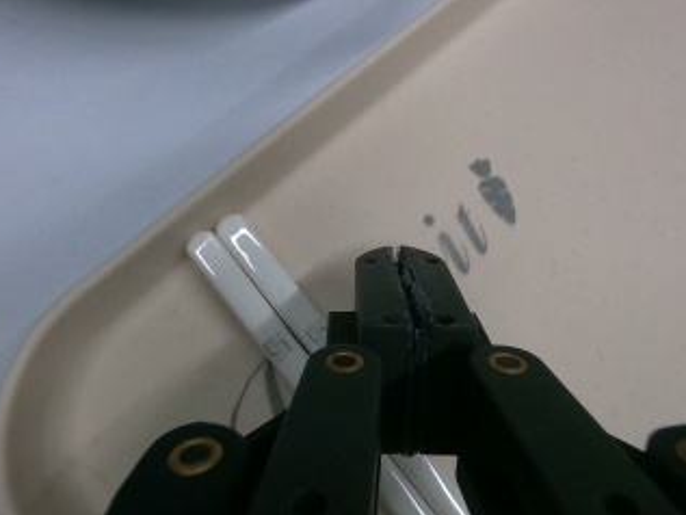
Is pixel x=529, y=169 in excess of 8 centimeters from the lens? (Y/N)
Y
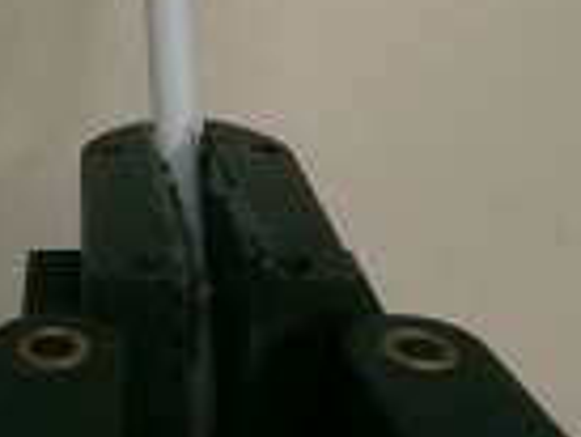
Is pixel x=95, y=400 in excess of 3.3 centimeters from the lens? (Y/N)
Y
